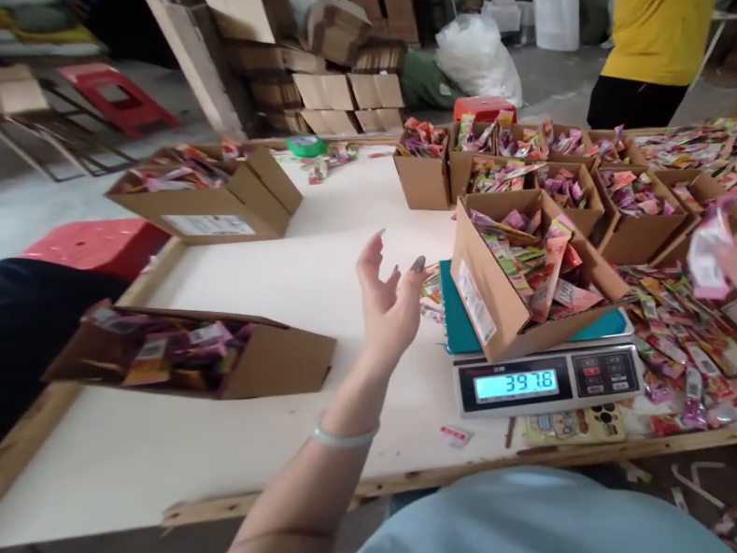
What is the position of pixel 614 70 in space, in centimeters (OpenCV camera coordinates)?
(70.9, -84.4, 68.8)

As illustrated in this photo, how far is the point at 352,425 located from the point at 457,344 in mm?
171

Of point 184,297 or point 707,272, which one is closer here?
point 707,272

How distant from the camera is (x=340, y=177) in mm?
975

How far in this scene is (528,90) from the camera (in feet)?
7.882

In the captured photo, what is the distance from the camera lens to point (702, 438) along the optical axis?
0.894 ft

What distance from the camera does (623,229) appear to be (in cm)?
40.3

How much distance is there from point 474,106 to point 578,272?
70.50 inches

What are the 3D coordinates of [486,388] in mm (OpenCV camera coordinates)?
(155, 207, 386)

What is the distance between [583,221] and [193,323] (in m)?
0.626

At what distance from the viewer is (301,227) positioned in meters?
0.838

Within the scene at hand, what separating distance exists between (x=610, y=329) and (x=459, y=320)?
0.218 m

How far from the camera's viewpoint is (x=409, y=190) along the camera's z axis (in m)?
0.712

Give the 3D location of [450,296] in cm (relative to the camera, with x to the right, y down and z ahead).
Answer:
(11.6, 4.1, 43.4)

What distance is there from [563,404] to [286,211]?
2.657ft

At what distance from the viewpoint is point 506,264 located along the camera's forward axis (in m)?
0.286

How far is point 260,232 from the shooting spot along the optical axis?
31.73 inches

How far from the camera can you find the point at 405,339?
0.273 metres

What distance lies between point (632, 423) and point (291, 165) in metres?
1.186
